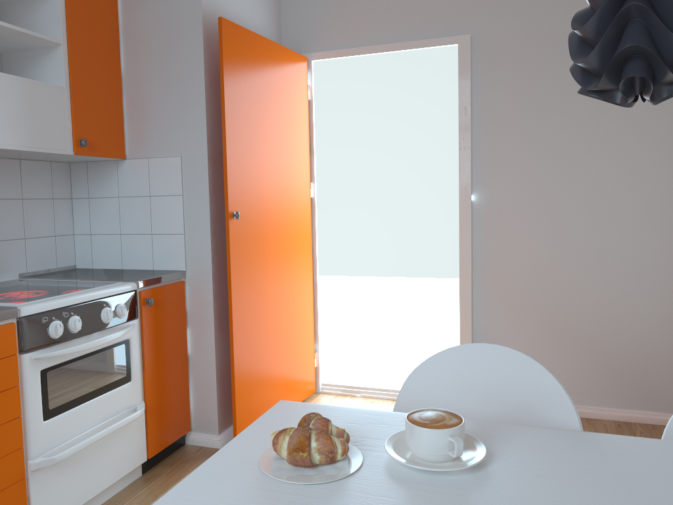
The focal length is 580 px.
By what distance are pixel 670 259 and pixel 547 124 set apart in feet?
3.00

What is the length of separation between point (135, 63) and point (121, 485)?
193 centimetres

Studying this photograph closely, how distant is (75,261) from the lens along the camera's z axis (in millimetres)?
3052

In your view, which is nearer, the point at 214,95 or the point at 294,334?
the point at 214,95

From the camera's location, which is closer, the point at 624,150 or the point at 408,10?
the point at 624,150

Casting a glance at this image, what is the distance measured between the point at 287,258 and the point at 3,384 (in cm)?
165

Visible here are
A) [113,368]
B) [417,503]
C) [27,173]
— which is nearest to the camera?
[417,503]

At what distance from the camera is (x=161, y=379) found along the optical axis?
264 centimetres

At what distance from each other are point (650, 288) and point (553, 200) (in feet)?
2.14

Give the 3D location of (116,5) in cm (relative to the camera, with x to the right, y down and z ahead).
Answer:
(-98, -116, 281)

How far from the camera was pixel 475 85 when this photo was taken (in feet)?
10.4

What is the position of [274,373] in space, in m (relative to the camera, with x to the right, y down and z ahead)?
(-0.24, 0.68, 3.11)

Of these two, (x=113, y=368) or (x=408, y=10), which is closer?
(x=113, y=368)

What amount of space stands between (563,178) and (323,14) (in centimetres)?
166

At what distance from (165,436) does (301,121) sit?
1844 mm

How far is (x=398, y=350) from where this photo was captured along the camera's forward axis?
876cm

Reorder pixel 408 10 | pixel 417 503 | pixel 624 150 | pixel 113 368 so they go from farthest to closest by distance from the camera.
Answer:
pixel 408 10, pixel 624 150, pixel 113 368, pixel 417 503

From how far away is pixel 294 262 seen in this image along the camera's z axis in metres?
3.30

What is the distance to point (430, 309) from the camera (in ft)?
39.0

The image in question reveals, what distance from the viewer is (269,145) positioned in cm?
303

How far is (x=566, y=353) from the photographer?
312 cm

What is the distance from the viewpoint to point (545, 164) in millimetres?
3080

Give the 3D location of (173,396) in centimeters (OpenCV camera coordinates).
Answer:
(-68, 70, 273)
